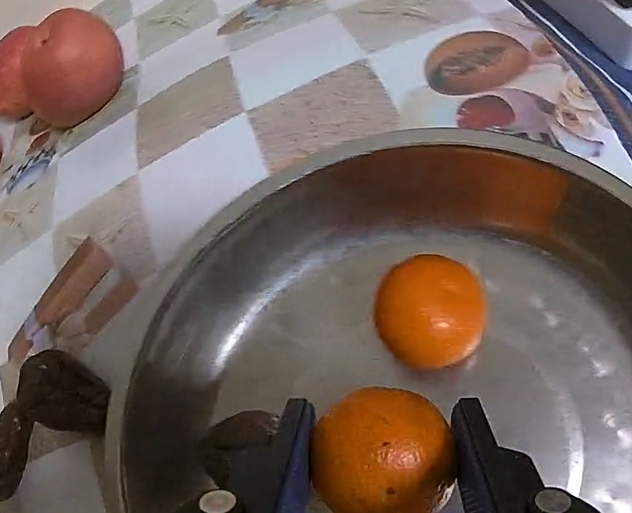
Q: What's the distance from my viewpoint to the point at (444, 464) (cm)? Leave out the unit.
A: 9.9
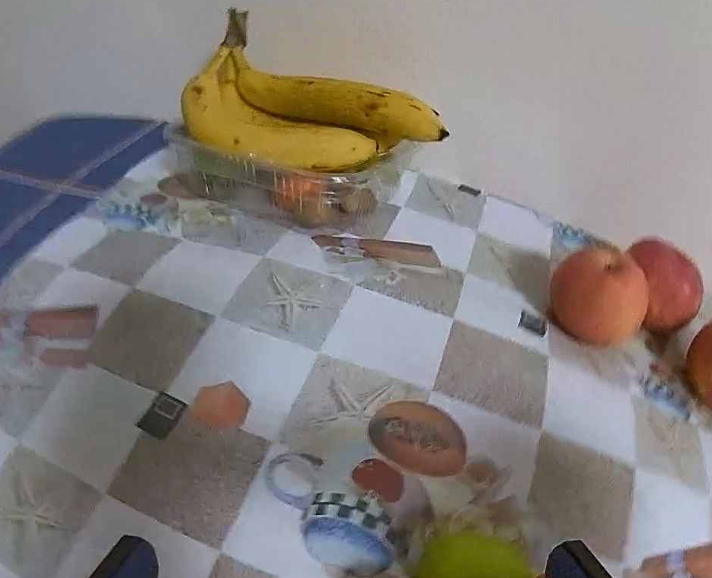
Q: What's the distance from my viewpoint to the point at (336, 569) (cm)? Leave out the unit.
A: 17.5
